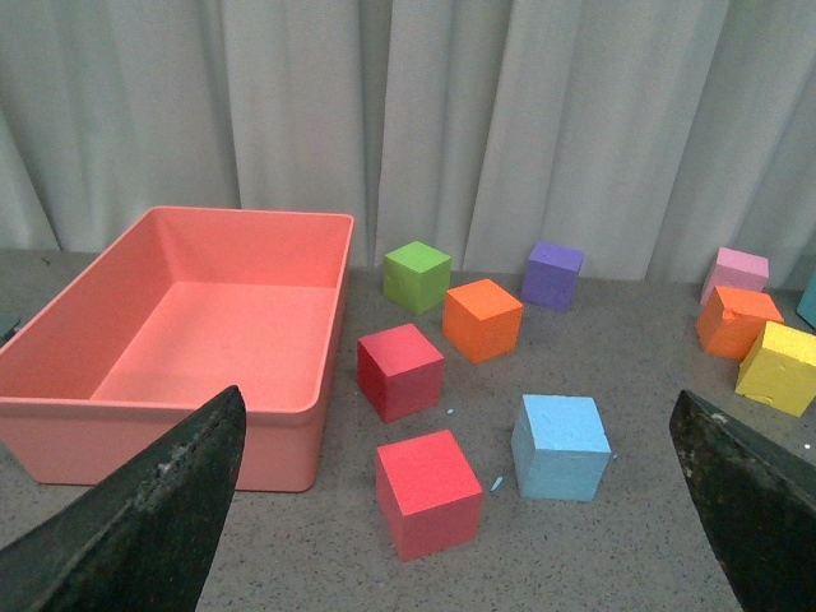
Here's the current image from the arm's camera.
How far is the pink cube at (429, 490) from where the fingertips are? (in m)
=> Approximately 0.270 m.
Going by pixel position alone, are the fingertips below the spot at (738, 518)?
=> No.
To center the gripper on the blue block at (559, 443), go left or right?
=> Right.
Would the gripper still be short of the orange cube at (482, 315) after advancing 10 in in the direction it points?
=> Yes.
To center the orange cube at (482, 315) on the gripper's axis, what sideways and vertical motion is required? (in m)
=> 0.070 m to the right; 0.203 m down.
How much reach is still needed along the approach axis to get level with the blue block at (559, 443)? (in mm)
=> Approximately 208 mm.
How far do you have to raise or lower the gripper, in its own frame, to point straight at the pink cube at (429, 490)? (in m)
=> 0.214 m down.
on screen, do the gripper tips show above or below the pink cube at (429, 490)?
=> Above.
